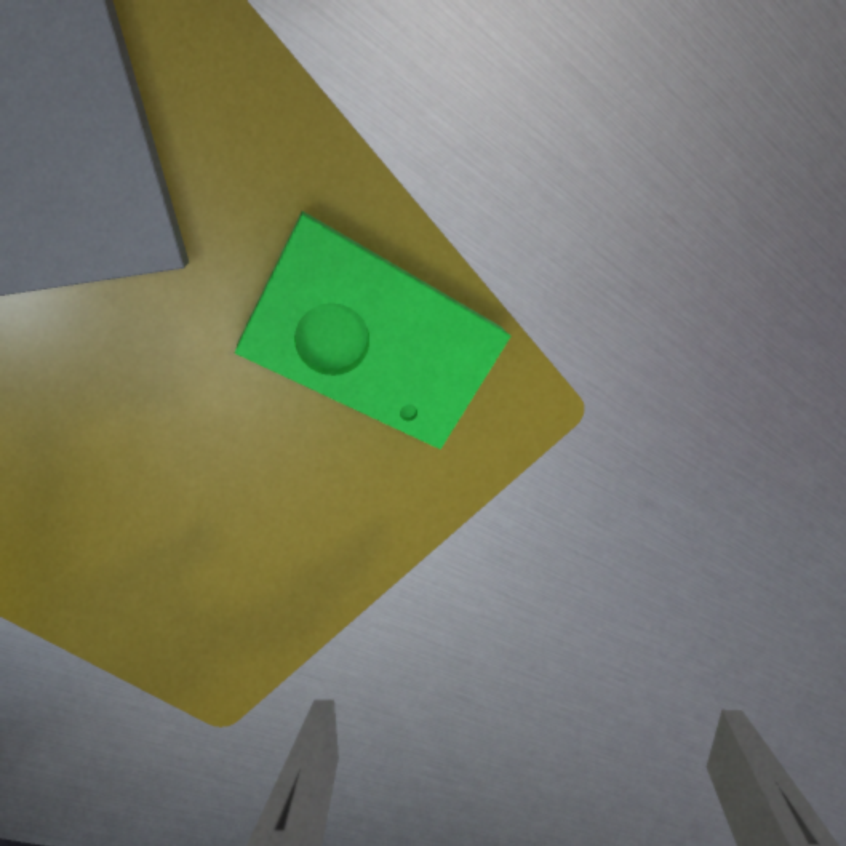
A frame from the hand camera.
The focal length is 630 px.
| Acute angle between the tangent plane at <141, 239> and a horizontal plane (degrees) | 0 |
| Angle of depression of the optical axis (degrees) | 65 |
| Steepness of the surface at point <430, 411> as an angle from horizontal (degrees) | 0 |
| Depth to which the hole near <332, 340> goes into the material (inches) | 0.3 |
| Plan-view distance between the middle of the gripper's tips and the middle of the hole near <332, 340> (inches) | 1.6 |
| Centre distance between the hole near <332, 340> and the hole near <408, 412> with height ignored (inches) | 1.7 |
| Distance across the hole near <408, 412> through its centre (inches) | 0.3 |
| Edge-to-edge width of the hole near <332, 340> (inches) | 1.1 |
